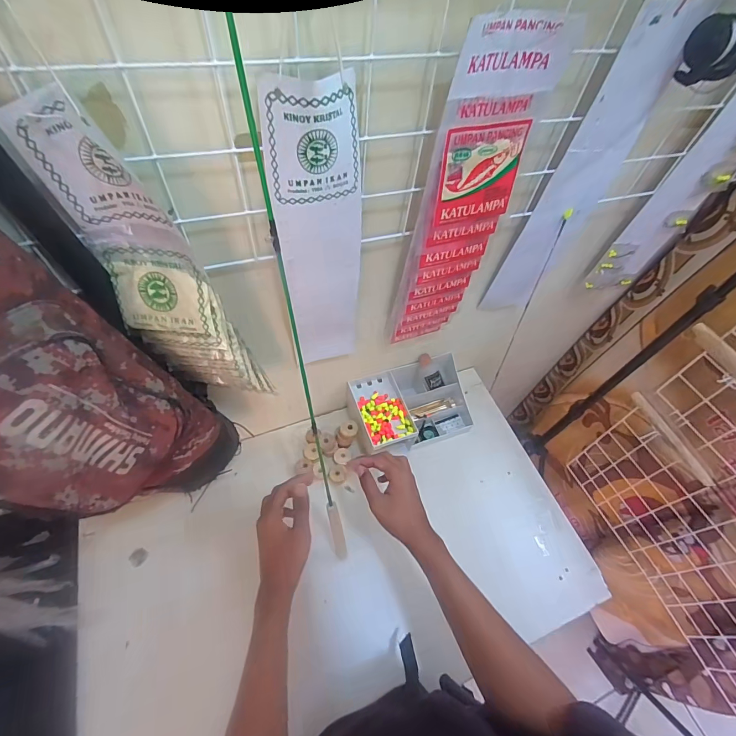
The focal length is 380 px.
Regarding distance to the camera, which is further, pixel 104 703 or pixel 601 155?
pixel 104 703

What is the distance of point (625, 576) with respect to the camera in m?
0.98

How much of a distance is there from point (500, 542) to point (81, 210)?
0.77m

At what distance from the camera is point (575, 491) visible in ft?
3.80

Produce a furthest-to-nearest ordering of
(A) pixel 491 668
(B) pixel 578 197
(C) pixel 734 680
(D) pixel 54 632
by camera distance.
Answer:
(C) pixel 734 680, (D) pixel 54 632, (B) pixel 578 197, (A) pixel 491 668

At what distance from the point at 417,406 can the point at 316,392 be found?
0.797 feet

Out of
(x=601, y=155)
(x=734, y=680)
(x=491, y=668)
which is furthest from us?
(x=734, y=680)

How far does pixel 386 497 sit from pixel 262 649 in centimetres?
20.3

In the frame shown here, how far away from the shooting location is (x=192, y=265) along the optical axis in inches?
13.51

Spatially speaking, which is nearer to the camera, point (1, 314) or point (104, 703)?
point (1, 314)

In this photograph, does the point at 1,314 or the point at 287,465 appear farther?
the point at 287,465

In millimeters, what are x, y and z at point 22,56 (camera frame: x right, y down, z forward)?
(-218, -197, 240)

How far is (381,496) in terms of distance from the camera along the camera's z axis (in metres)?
0.48

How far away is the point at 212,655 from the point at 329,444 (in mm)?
371

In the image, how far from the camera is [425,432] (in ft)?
2.53

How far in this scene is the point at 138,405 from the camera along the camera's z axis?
1.288ft

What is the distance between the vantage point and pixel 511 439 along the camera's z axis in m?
0.77

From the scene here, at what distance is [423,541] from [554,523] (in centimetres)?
38.5

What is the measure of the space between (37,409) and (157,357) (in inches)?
6.11

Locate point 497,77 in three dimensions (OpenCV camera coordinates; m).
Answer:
(0.118, -0.264, 0.338)

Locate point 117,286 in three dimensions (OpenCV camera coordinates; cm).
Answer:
(-24.0, -7.8, 36.5)

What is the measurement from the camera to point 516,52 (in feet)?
1.07

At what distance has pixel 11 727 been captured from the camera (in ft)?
1.73
